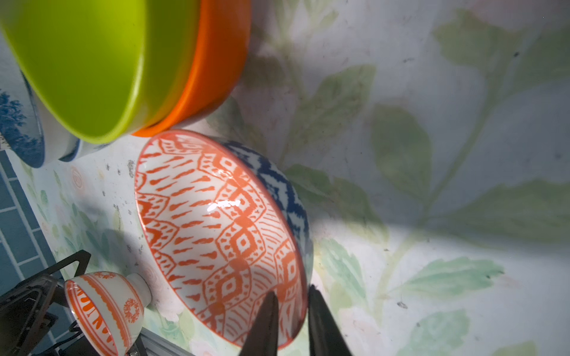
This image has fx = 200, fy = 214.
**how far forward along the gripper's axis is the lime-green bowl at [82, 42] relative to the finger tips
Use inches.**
1.9 inches.

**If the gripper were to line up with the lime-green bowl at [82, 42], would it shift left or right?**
Left.

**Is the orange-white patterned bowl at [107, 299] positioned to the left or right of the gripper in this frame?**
Left.

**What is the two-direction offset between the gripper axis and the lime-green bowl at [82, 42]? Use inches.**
Left: 3.8 inches, up: 4.0 inches.

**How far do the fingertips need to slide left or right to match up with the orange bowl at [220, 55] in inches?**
Left: 1.1 inches.

